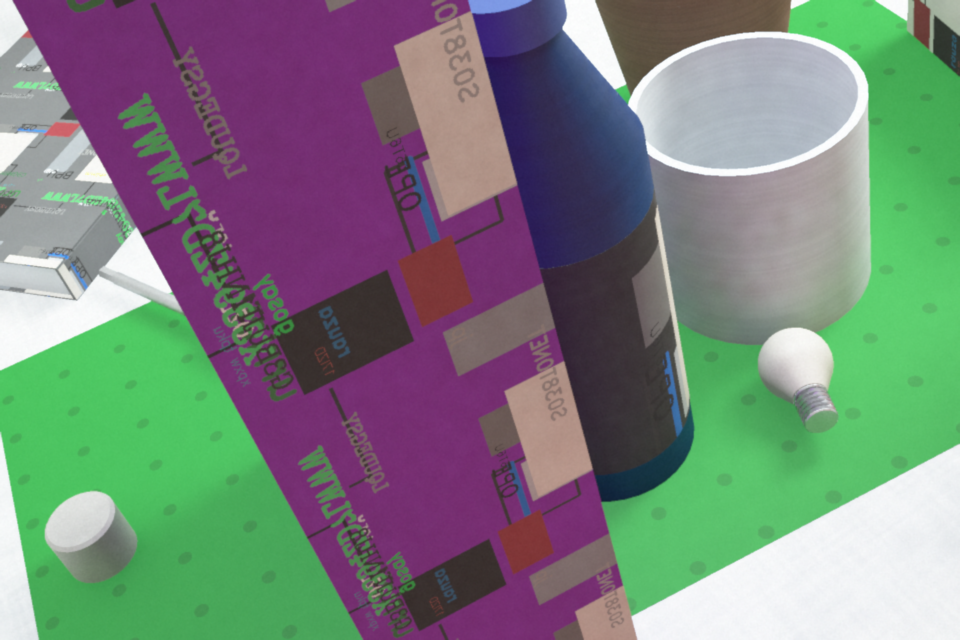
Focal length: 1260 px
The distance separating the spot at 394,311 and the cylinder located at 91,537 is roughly 262 mm.
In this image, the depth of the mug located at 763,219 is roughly 419 mm.
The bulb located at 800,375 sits 420 mm from the camera.
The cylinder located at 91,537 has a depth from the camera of 439 mm.
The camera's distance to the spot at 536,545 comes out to 275 mm.
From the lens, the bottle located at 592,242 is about 348 mm away.
